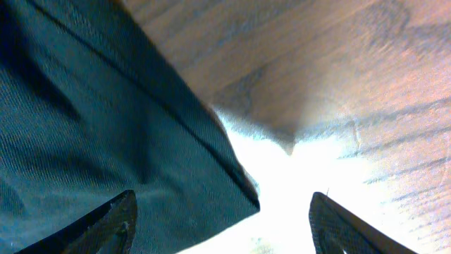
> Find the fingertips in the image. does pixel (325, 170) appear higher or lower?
higher
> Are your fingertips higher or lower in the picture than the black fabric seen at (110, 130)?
lower
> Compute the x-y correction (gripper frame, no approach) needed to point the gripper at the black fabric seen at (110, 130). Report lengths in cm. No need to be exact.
left by 6 cm; up by 2 cm
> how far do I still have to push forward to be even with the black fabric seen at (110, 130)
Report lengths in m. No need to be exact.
0.03 m
